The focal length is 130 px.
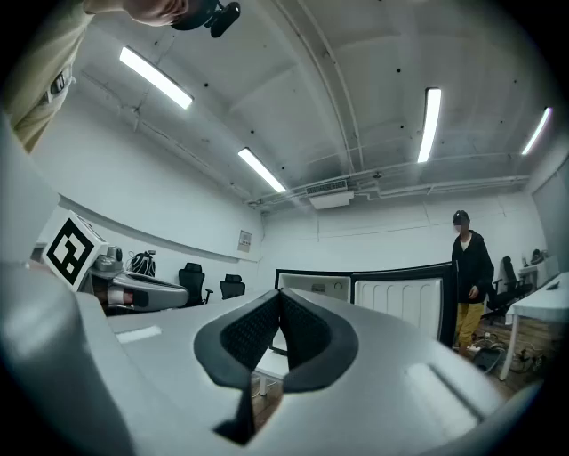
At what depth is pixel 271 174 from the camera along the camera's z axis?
228.4 cm

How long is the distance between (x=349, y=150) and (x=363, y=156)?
715mm

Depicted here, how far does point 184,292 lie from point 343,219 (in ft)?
10.96

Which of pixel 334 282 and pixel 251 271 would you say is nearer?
pixel 334 282

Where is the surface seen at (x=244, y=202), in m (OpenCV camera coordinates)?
(-1.069, -0.616, 3.620)

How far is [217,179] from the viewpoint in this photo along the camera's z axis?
291.8 centimetres

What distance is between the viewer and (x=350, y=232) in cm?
290.6

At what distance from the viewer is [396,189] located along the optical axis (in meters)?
2.15

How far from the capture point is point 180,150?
2036 millimetres

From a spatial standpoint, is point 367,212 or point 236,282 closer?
point 236,282

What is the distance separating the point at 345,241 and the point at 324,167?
5.742 feet

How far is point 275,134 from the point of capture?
7.077 ft

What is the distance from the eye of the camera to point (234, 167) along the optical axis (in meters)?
2.89

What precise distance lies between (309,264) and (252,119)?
3236 millimetres

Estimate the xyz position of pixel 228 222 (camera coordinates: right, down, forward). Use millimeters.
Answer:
(-1363, -66, 3221)

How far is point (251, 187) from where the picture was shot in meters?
3.49

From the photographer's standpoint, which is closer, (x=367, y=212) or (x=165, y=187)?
(x=165, y=187)

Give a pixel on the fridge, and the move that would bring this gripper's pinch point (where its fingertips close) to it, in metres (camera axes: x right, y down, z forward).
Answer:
(314,286), offset (0.207, 0.347, 0.714)
